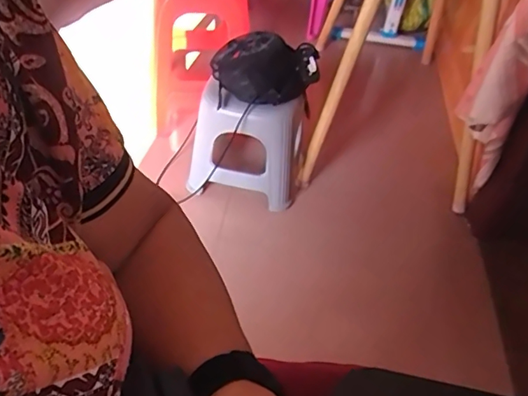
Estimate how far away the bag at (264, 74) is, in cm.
133.2
